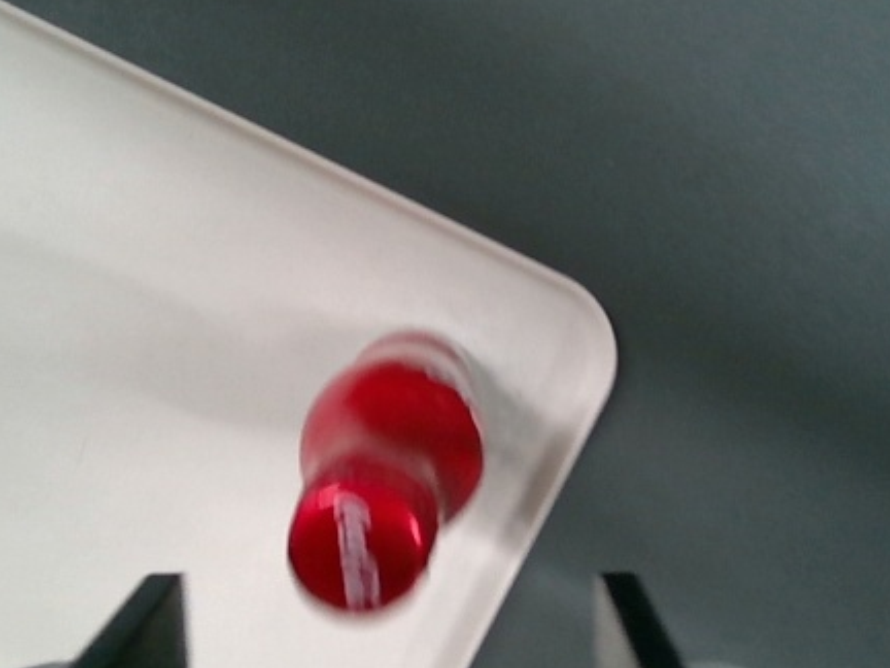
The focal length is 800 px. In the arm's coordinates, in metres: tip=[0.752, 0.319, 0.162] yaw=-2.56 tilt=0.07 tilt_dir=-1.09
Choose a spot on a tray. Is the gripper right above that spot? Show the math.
Tray: pixel (13, 281)
Spot straight below the gripper: (390, 544)
Gap right in the picture ≈ -0.162 m
Gap up in the picture ≈ 0.065 m
Picture right, in the arm's axes = (cos(yaw), sin(yaw)) = (cos(-2.56), sin(-2.56)) = (-0.836, -0.549)
Picture up, in the arm's axes = (-sin(yaw), cos(yaw)) = (0.549, -0.836)
Move = gap right × picture right + gap up × picture up = -0.162 × (-0.836, -0.549) + 0.065 × (0.549, -0.836) = (0.171, 0.035) m
Target = tip + move = (0.752, 0.319) + (0.171, 0.035) = (0.923, 0.354) m
Distance to move = √(0.171² + 0.035²) = 0.175 m
Lined up (within 0.02 m)? 0.175 ≥ 0.02, so no
